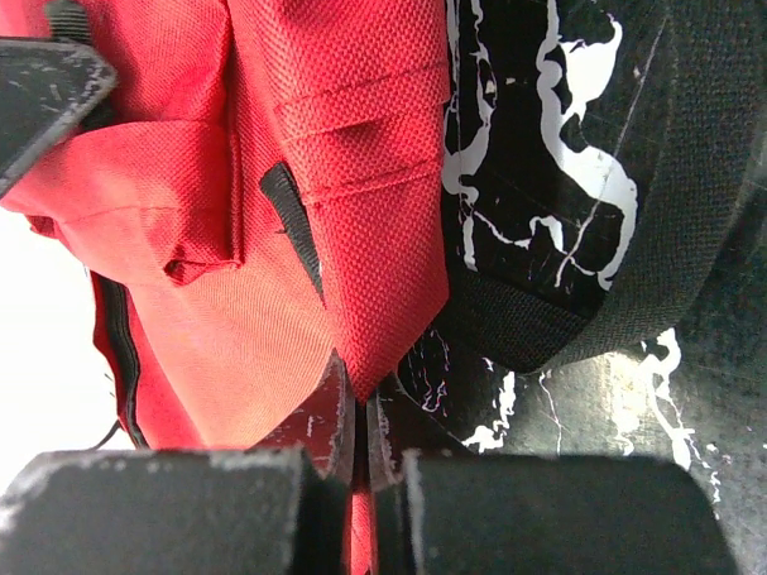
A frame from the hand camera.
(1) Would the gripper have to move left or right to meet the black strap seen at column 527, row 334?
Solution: The black strap seen at column 527, row 334? right.
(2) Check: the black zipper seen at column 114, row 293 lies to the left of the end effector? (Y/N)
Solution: Y
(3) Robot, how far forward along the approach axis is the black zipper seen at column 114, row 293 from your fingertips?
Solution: Roughly 104 millimeters ahead of the tips.
